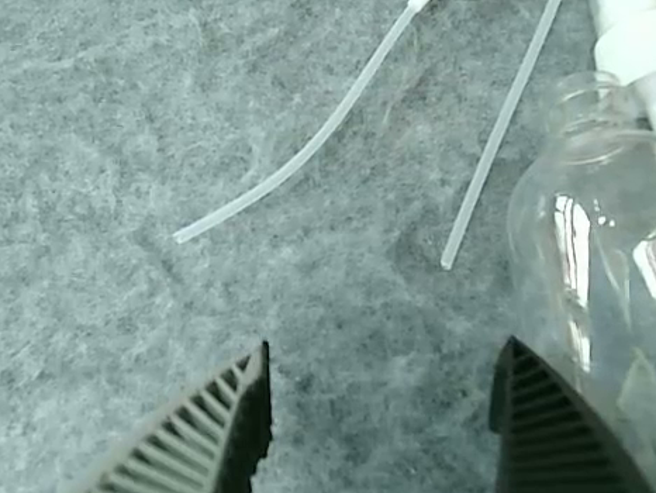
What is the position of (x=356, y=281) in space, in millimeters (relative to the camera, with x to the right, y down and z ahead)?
(7, 9, 158)

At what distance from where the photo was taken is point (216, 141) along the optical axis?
0.179m

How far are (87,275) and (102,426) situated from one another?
41 mm

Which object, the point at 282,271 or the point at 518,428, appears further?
the point at 282,271

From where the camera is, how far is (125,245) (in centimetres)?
17.4

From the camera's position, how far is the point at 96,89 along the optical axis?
7.61 inches

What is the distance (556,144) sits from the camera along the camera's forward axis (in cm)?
15.3

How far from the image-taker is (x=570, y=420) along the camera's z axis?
112mm

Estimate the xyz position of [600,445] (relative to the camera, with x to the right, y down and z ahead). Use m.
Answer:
(0.045, 0.033, 0.105)

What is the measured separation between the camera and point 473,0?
0.583 feet

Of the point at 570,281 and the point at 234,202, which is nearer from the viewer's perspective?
the point at 570,281

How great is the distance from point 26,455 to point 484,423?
0.114 meters

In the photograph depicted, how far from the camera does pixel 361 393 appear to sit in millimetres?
150

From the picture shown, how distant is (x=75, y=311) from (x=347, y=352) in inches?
2.95

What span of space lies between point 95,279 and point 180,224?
1.08 inches

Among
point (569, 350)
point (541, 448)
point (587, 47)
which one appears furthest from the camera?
point (587, 47)

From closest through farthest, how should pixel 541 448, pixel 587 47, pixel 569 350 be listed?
pixel 541 448
pixel 569 350
pixel 587 47

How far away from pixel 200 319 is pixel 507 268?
7.8 cm

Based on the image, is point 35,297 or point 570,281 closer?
point 570,281

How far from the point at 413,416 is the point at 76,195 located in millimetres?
112

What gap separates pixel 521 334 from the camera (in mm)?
146

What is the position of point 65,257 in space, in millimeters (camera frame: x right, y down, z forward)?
(-73, 3, 177)

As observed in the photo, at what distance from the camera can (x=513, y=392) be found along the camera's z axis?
0.401 ft
